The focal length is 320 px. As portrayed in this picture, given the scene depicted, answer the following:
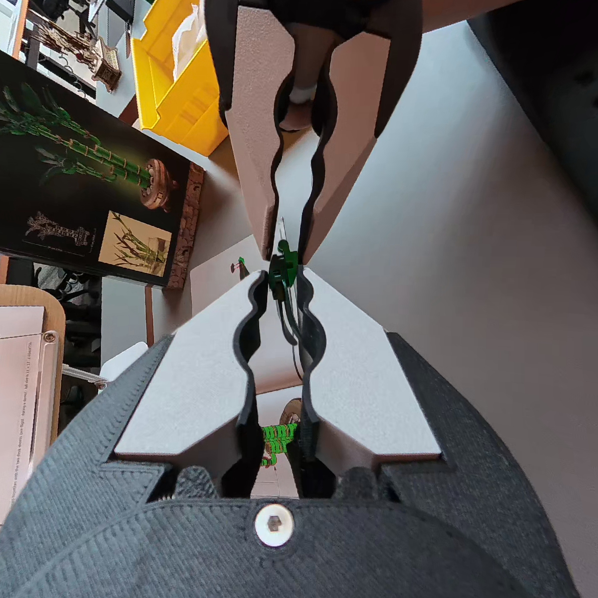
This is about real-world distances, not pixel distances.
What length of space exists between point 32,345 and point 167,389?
1.333 feet

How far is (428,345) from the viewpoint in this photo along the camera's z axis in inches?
10.15

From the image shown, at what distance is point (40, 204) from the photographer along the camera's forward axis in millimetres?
328

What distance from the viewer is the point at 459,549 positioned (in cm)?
4.8

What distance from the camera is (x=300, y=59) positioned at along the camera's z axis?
160 mm

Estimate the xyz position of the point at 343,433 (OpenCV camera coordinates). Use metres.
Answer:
(0.009, 0.028, 0.068)

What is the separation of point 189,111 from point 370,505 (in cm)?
48.0

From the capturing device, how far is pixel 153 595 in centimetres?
4.2

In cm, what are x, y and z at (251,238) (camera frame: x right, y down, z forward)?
(-6.2, -7.6, 40.2)

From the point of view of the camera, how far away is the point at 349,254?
31.4 cm

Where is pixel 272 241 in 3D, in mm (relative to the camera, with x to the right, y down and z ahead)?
(-13, -27, 147)

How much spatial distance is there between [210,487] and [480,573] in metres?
0.043

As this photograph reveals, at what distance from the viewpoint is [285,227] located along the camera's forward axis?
371mm

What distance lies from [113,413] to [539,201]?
0.281 meters

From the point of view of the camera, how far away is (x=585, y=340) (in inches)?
8.10

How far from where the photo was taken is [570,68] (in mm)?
219

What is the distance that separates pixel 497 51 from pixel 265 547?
1.126 ft

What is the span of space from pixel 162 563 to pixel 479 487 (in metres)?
0.054
